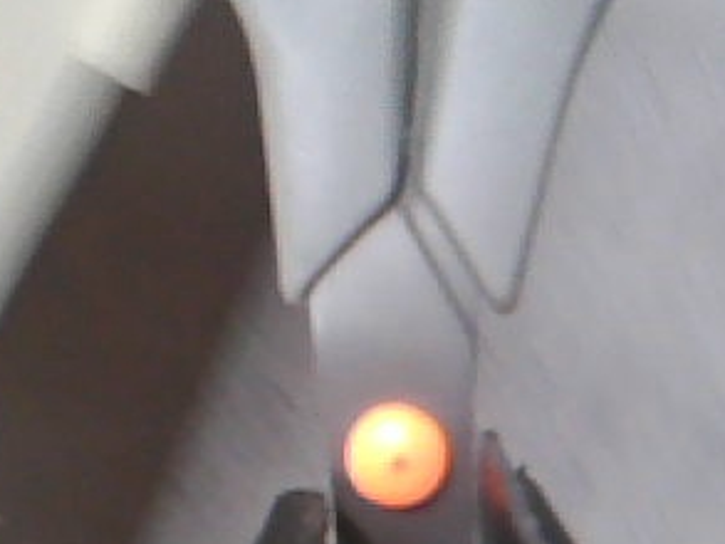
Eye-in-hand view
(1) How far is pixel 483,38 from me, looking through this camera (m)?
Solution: About 0.105m
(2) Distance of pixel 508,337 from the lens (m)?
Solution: About 0.482m
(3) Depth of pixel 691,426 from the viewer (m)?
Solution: About 0.468m
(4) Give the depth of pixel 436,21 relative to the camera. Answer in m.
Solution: About 0.115m
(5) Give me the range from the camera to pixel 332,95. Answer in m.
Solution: About 0.106m
